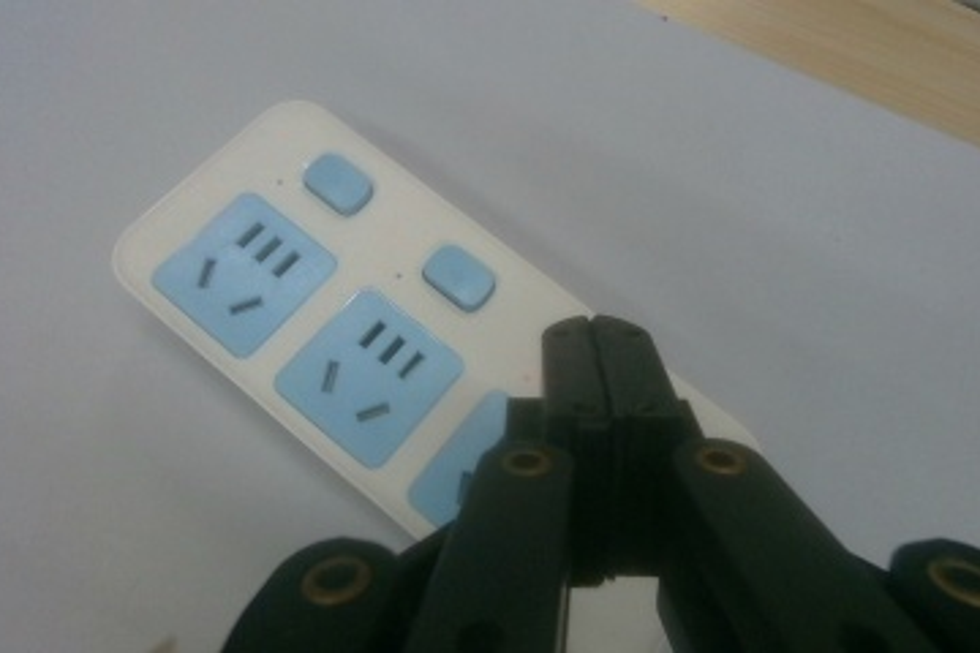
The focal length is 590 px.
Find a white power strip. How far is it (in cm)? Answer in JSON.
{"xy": [363, 308], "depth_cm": 14.8}
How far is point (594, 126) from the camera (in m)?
0.206
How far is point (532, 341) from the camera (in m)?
0.149
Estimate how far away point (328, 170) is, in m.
0.157
